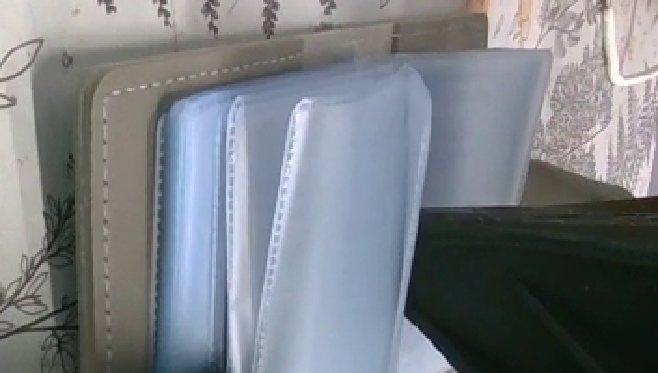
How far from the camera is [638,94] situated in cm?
47.1

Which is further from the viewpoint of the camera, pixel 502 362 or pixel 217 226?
pixel 502 362

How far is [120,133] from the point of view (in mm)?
117

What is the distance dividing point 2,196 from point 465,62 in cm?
12.5

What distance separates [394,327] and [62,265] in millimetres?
86

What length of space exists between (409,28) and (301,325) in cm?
8.7

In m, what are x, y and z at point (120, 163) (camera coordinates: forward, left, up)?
(0.118, 0.031, 0.003)

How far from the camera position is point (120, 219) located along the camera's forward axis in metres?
0.12

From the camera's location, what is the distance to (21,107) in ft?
0.35

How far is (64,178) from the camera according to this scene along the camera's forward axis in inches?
4.59

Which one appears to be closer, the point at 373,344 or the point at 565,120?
the point at 373,344

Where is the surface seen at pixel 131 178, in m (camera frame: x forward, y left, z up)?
(0.120, 0.030, 0.001)

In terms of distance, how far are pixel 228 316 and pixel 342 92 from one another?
4.6 centimetres

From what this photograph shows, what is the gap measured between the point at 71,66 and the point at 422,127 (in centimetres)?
8.2

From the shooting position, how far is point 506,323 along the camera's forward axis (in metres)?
0.18

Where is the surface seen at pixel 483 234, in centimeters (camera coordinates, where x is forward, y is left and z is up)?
(17.7, -3.3, -1.1)

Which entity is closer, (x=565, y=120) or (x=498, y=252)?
(x=498, y=252)

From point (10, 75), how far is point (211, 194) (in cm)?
3.8

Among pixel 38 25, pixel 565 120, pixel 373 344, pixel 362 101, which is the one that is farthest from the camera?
pixel 565 120

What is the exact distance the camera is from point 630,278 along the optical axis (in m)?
0.17

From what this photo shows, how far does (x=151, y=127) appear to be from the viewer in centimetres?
12.3

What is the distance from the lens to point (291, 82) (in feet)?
0.47

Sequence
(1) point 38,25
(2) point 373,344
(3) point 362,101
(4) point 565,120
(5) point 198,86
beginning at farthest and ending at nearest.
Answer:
(4) point 565,120
(2) point 373,344
(3) point 362,101
(5) point 198,86
(1) point 38,25
